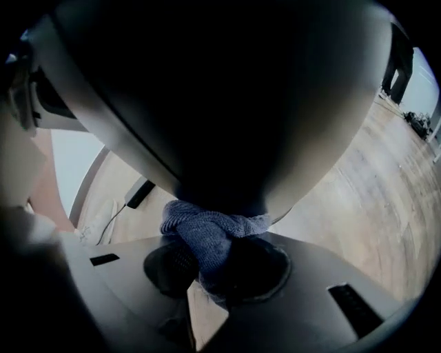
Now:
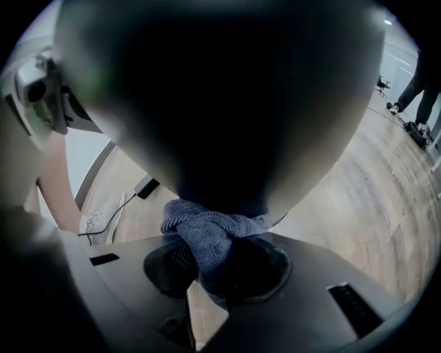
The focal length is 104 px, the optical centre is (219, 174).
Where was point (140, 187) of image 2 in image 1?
[129, 196]
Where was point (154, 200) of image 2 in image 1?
[145, 210]
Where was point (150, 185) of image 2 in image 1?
[141, 193]
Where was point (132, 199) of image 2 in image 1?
[123, 209]
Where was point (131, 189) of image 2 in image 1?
[121, 199]
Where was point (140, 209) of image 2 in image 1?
[132, 219]
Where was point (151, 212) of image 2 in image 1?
[143, 222]
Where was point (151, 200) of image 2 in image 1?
[142, 210]
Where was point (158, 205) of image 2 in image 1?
[149, 214]
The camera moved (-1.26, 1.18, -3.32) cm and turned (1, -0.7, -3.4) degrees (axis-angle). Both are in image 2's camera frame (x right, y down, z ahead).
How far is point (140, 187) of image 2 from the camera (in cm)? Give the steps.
In image 1: (129, 196)
Lens distortion: too large to triangulate
Estimated depth ≈ 28.1 cm
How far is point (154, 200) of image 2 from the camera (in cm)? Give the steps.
In image 1: (145, 210)
Lens distortion: too large to triangulate
Estimated depth ≈ 28.0 cm
